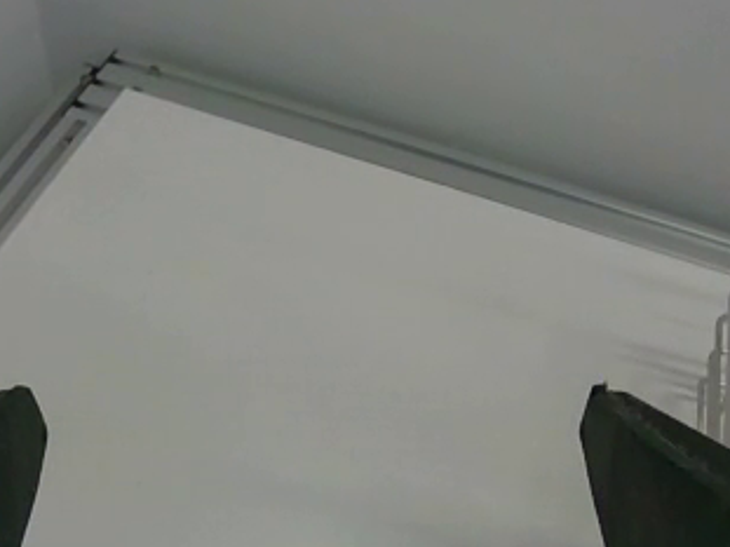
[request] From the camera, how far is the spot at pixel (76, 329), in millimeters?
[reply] 565 millimeters, roughly.
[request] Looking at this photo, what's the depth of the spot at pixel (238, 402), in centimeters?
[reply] Approximately 54.2 centimeters.
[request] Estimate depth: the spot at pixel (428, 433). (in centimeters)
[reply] Depth: 54.2 centimeters.
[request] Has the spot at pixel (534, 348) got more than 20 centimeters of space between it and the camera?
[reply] Yes
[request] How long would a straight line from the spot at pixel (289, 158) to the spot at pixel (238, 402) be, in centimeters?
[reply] It comes to 21.8 centimeters.
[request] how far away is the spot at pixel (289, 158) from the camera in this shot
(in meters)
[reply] About 0.687 meters.
